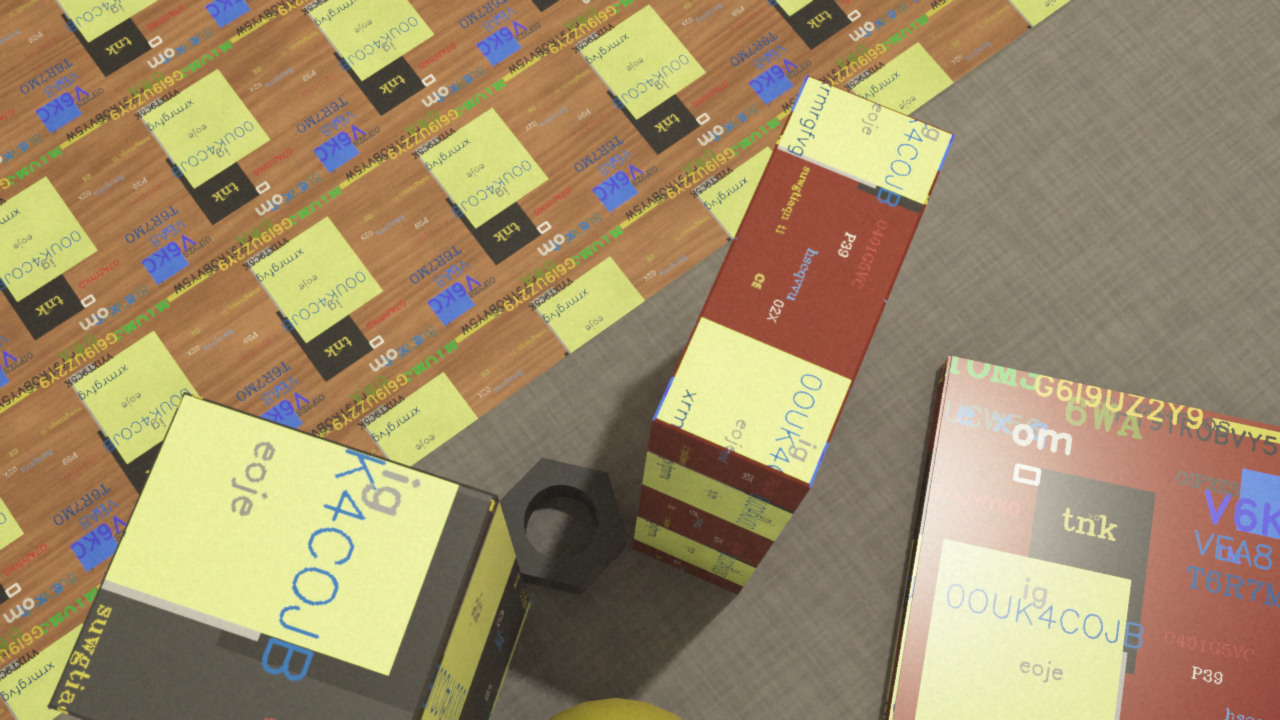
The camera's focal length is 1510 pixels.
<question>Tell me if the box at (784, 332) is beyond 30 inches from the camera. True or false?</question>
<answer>False</answer>
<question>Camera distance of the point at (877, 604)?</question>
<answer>~19.9 inches</answer>
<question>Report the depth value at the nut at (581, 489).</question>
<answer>~19.4 inches</answer>
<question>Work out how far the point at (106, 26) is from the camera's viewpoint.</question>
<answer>~52.5 inches</answer>
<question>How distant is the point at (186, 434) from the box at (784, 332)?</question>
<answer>~5.3 inches</answer>
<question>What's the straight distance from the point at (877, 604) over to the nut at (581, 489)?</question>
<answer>~4.2 inches</answer>
